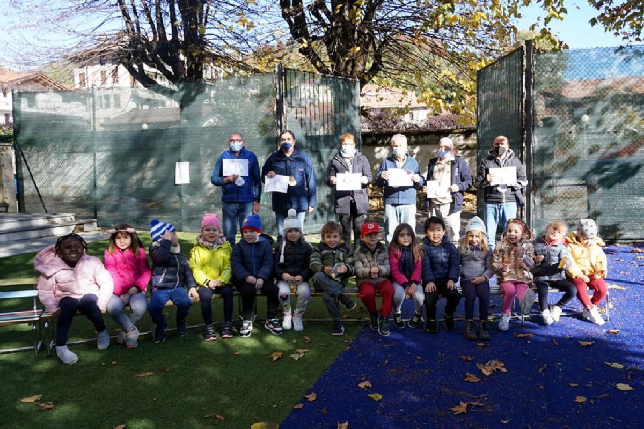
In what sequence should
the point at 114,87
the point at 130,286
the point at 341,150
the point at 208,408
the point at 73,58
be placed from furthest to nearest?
the point at 73,58 > the point at 114,87 > the point at 341,150 > the point at 130,286 > the point at 208,408

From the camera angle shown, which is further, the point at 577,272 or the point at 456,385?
the point at 577,272

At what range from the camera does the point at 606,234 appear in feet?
35.2

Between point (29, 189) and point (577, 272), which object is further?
point (29, 189)

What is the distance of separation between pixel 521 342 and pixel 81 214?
11296 mm

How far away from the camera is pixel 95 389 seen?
4.72 metres

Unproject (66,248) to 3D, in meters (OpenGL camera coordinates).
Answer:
(-2.35, -0.31, -5.59)

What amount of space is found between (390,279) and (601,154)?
19.9ft

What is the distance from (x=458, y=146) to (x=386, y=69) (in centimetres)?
357

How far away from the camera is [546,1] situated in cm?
1362

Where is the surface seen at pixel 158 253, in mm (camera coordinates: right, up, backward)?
(-1601, -387, -5969)

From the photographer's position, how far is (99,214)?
1401cm

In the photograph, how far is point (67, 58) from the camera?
58.1 feet

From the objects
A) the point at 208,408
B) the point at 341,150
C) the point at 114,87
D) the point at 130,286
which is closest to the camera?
the point at 208,408

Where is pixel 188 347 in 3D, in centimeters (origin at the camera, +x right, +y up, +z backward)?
(-126, -125, -572)

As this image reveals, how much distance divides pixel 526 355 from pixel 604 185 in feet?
20.8

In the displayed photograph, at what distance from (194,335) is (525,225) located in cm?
360

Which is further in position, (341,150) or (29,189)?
(29,189)

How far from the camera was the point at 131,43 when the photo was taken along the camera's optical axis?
17234 mm

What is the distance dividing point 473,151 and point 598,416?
15.3 m

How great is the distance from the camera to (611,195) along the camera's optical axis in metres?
10.6

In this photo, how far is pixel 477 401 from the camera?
4375 millimetres

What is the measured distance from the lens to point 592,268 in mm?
6387
